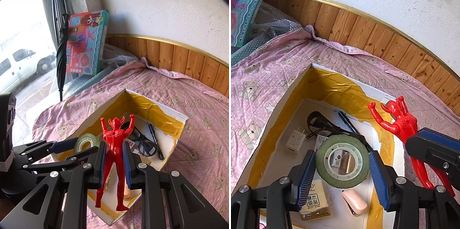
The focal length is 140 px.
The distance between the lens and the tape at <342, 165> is 11.8 centimetres.
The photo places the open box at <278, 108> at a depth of 20.6 centimetres.
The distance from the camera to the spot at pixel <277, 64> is 42.8 centimetres.
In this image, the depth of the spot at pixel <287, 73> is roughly 39.4 centimetres.
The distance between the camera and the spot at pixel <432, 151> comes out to 8.7 centimetres.
